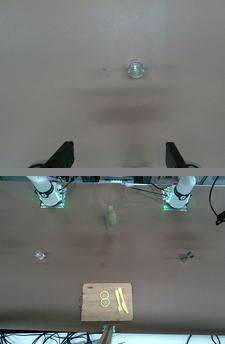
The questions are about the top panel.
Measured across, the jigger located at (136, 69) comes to 1.9 inches.
